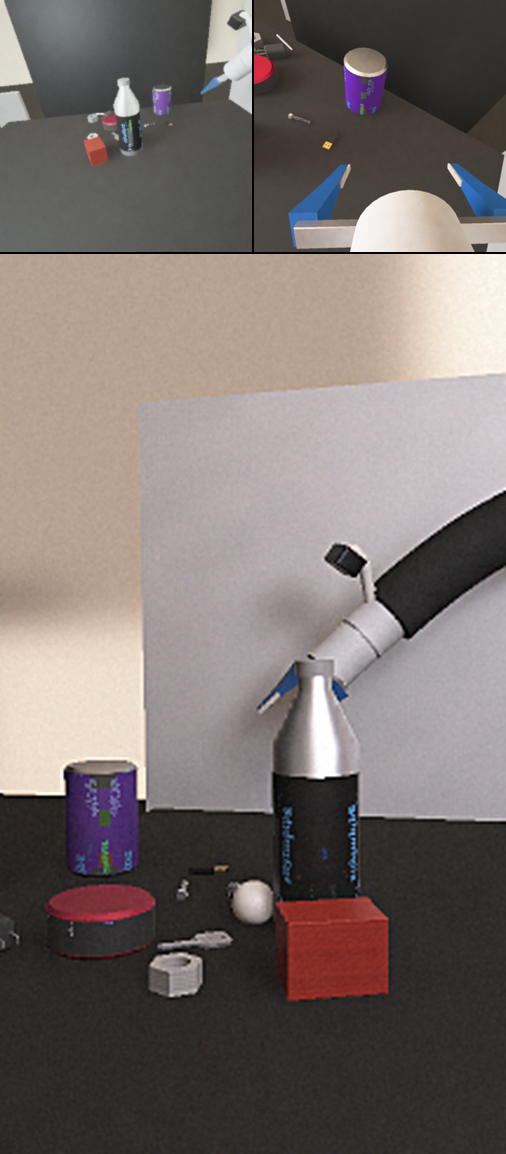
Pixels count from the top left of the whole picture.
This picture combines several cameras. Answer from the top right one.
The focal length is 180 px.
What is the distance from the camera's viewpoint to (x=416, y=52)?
71.9 cm

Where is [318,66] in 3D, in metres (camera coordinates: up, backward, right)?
(0.140, -0.446, -0.143)

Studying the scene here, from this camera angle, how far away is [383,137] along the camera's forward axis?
0.360 meters

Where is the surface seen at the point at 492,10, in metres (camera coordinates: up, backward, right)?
(0.330, -0.495, 0.320)

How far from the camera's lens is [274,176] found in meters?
0.300

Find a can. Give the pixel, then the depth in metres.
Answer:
(364, 80), 0.301 metres

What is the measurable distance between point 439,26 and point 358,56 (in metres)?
0.436

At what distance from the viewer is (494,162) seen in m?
0.357

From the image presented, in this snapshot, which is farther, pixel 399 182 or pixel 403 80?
pixel 403 80

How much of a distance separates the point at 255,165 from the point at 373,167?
18.5cm

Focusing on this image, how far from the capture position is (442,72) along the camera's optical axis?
0.717 m

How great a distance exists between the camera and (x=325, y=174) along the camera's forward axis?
12.20 inches

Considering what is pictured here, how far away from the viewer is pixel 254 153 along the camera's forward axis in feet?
1.039

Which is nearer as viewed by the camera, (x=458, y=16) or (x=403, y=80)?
(x=458, y=16)

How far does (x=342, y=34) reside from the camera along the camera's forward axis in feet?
2.864

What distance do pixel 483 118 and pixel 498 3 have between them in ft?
3.794

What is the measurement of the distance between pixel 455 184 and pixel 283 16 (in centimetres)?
221.9

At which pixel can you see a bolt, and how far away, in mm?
[299, 119], 354 mm

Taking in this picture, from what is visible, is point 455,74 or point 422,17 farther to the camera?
point 455,74

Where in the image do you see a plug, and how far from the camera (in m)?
[274, 51], 0.422 m
